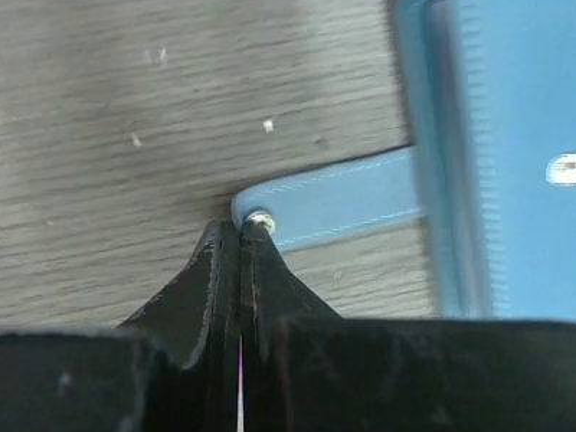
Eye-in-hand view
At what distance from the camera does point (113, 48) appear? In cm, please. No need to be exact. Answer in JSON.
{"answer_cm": 13}
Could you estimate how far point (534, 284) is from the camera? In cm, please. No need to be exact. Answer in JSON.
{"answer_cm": 16}
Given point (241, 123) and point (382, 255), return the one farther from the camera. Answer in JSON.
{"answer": "point (382, 255)"}
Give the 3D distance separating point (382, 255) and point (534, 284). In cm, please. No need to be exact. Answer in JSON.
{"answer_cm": 4}
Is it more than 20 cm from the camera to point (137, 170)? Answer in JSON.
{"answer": false}
